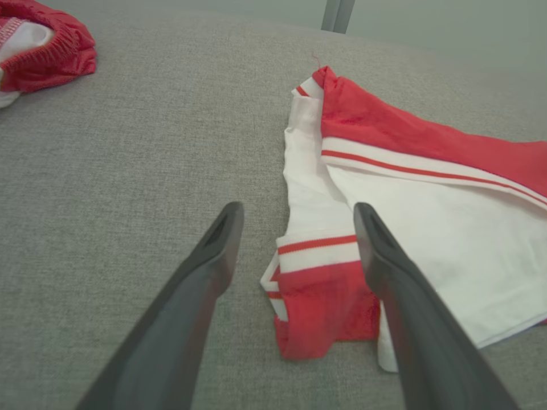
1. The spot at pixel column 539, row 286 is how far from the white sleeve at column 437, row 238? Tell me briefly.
Roughly 6.7 cm.
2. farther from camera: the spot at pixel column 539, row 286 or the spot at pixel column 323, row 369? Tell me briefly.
Looks like the spot at pixel column 539, row 286.
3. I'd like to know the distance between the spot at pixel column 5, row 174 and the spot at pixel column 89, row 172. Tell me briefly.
~4.4 cm
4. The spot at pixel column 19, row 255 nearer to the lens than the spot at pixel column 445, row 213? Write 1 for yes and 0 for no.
1
